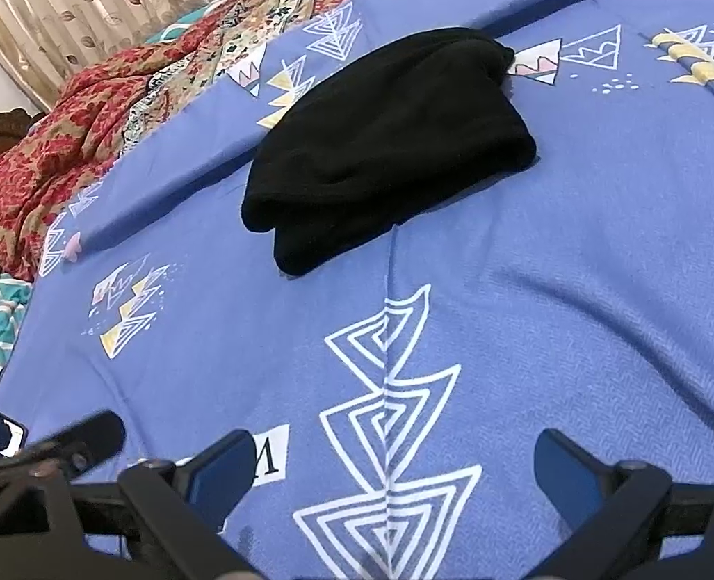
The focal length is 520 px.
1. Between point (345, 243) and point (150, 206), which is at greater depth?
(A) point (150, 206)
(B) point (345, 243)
A
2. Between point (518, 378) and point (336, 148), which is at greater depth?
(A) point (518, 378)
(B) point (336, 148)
B
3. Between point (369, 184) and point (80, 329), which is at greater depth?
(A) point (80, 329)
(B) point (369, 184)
A
